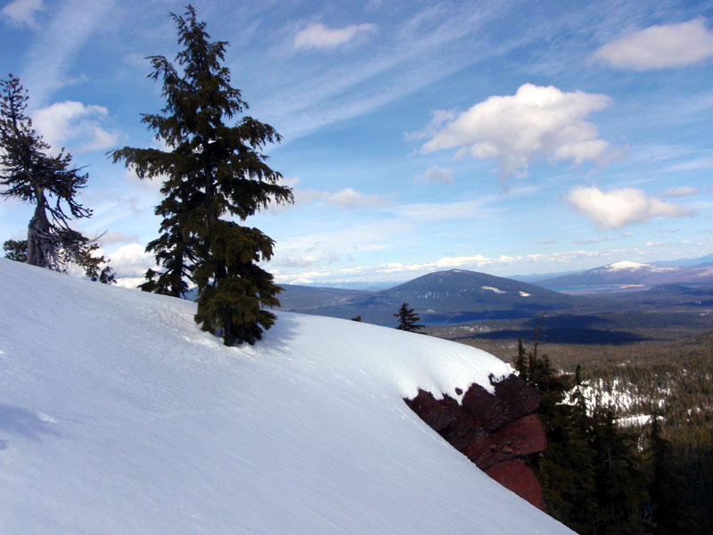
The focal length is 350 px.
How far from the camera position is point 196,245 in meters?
11.7

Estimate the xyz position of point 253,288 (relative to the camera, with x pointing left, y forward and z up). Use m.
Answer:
(3.20, 10.99, -0.65)

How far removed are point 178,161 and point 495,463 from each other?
17.4m

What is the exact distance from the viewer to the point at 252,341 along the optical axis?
1209cm

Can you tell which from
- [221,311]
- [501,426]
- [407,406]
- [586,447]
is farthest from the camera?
[586,447]

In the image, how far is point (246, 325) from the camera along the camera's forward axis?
38.0 ft

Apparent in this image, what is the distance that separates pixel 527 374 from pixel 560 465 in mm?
5263

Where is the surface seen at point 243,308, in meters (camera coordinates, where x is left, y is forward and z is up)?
(3.32, 10.42, -1.22)

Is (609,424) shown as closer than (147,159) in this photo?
No

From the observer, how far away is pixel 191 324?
12047 millimetres

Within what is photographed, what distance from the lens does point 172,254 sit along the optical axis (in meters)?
14.9

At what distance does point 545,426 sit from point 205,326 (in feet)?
68.3

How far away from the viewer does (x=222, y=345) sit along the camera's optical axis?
439 inches

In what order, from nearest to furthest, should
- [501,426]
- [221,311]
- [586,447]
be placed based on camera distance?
[221,311] → [501,426] → [586,447]

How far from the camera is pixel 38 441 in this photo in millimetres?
3842

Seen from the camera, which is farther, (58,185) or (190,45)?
(58,185)

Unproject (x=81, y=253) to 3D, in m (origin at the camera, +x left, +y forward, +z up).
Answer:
(14.24, 18.33, 0.72)

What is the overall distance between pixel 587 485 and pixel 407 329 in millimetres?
17063

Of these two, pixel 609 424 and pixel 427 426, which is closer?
pixel 427 426

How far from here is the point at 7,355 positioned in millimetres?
5758

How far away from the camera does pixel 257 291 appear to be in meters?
11.3

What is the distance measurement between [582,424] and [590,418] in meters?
0.83

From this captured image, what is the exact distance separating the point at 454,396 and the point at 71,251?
66.2 ft
